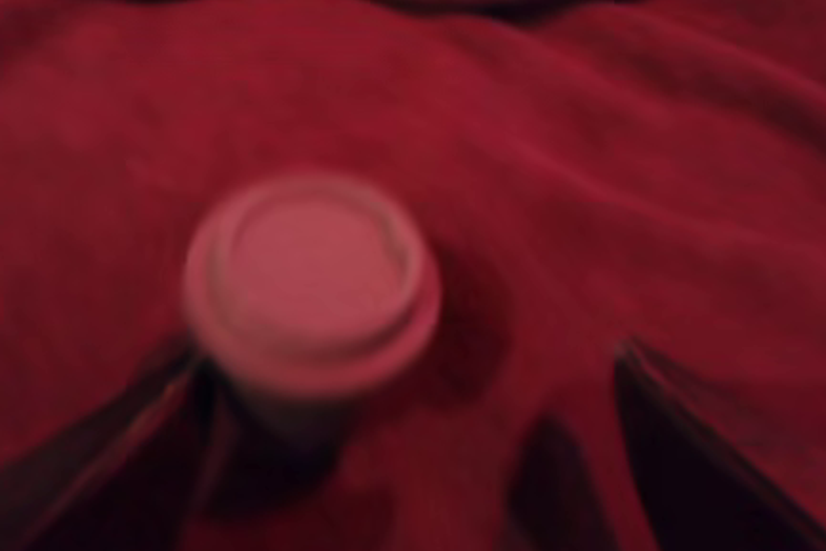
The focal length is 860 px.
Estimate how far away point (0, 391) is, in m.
0.140
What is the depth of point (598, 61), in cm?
22.3
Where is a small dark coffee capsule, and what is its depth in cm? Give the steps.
Pixel: (308, 288)
Edges: (197, 344), (421, 232)
Apparent span = sqrt((421 - 197)^2 + (344 - 232)^2) = 250 px
Physical span: about 3.5 cm
Distance from the camera = focal length * physical span / apparent span = 860 * 3.5 / 250 = 12.0 cm
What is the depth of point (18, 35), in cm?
19.7
